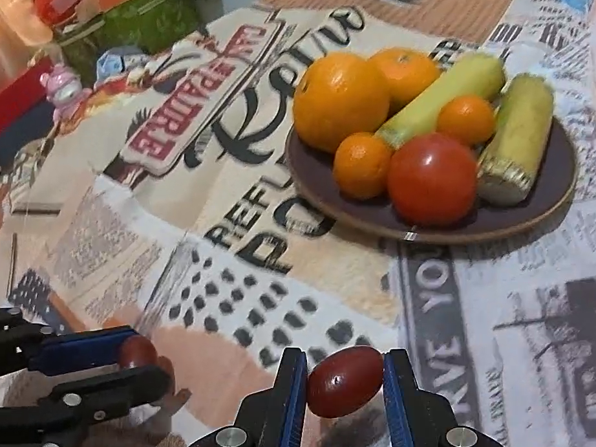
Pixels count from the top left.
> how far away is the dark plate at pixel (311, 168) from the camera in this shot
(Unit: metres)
0.250 metres
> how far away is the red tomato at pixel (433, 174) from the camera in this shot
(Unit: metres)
0.188 metres
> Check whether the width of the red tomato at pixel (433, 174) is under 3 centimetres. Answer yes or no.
no
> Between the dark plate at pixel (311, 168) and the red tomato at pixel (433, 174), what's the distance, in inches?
3.6 inches
